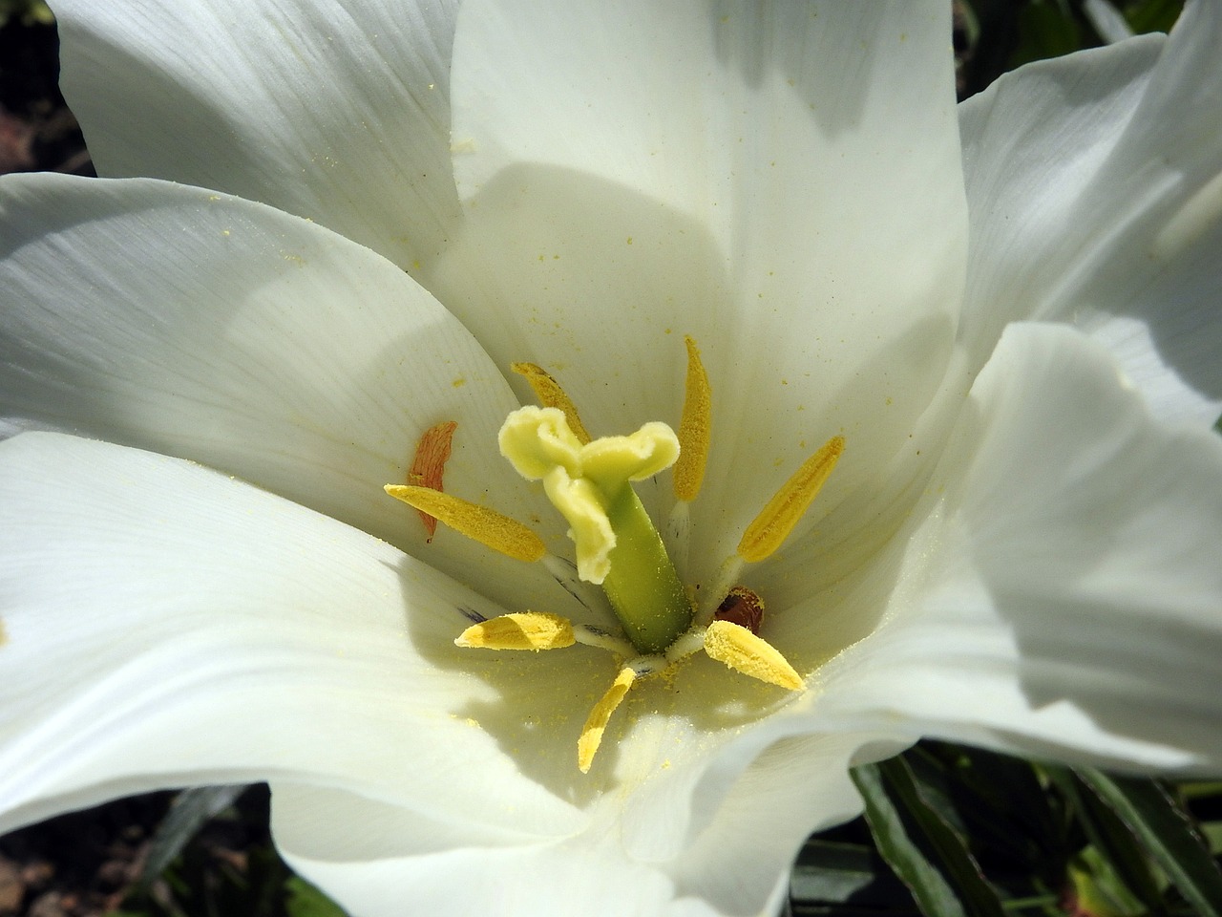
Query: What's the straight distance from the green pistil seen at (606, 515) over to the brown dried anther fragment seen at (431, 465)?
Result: That's roughly 0.020 m.
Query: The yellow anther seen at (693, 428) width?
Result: The yellow anther seen at (693, 428): about 0.003 m.
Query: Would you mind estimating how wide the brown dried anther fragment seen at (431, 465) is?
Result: About 0.003 m.
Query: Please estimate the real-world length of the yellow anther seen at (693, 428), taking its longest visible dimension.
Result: I'd say 0.015 m.
